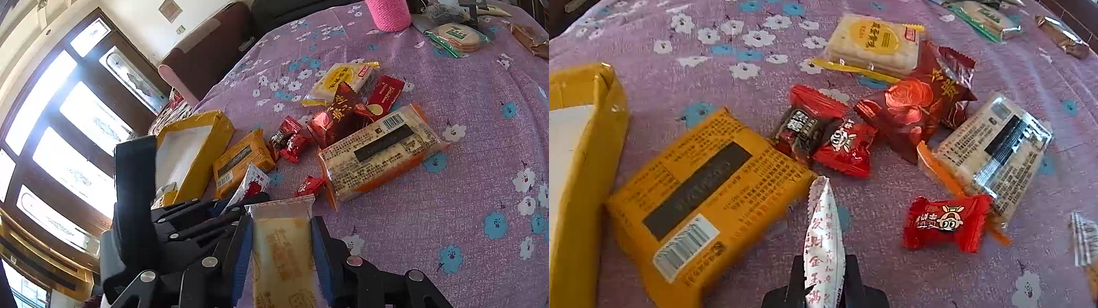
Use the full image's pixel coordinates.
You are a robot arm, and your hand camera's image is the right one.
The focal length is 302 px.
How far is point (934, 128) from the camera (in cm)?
16.5
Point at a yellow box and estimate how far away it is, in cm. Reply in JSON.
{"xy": [590, 160], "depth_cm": 11.5}
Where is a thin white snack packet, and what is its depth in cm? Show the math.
Location: (822, 252)
Edges: (804, 269), (845, 268)
Span in the image = sqrt((845 - 804)^2 + (269 - 268)^2) = 41 px
Actual span: about 1.4 cm
Distance from the camera = focal length * actual span / span in the image = 302 * 1.4 / 41 = 10.3 cm
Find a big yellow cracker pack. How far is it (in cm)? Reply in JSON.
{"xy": [702, 208], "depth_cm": 12.3}
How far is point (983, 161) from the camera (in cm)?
15.1
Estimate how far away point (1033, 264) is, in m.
0.14
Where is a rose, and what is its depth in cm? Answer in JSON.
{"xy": [909, 115], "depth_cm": 16.5}
